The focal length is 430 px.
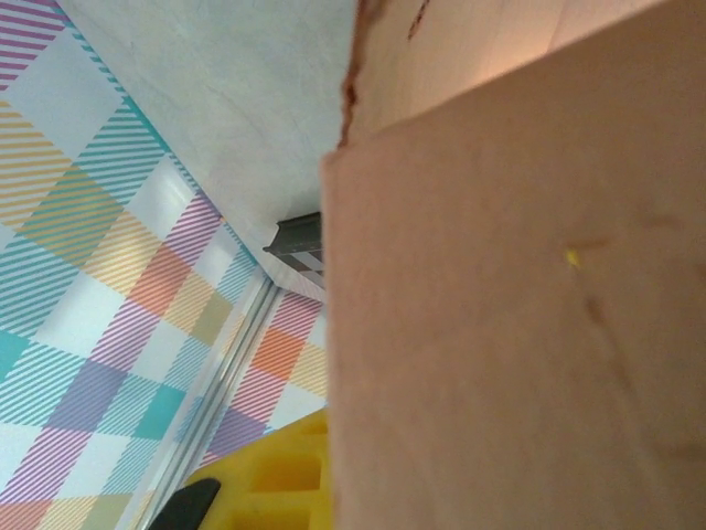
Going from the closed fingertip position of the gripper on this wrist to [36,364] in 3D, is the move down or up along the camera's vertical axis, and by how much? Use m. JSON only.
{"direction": "down", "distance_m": 0.074}

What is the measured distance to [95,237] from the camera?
1.612 feet

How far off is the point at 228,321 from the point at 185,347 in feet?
0.376

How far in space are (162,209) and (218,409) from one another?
0.441 metres

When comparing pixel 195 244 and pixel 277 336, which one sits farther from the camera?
pixel 277 336

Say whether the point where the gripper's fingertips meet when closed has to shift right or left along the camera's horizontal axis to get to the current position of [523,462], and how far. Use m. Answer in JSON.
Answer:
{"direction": "right", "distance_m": 0.016}

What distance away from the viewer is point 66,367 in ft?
1.686

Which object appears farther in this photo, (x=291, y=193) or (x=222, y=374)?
(x=222, y=374)

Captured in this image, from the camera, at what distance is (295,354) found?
874mm

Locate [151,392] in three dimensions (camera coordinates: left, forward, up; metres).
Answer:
(0.309, 0.679, -0.198)

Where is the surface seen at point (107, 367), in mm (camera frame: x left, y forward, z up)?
(321, 575, -134)

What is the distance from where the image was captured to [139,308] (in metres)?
0.595

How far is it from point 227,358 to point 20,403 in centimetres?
40.8

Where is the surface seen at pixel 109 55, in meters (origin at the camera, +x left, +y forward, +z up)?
(0.213, 0.383, 0.188)

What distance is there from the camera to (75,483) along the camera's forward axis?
1.923ft

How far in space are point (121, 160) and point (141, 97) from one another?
0.094 meters

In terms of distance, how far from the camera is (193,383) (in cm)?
78.3

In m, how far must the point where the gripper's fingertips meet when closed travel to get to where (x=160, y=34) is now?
0.348

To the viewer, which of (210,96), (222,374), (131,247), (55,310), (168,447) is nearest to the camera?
(210,96)

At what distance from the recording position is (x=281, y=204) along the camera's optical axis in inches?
20.40

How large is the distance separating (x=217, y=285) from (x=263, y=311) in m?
0.168

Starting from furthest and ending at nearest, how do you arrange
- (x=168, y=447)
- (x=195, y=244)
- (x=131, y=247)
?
(x=168, y=447), (x=195, y=244), (x=131, y=247)

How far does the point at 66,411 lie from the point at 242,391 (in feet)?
1.179

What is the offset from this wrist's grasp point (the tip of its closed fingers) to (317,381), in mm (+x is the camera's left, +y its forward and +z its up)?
(62, 753, -189)

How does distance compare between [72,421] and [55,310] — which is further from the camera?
[72,421]

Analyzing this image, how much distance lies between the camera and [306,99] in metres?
0.328

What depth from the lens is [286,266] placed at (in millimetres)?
738
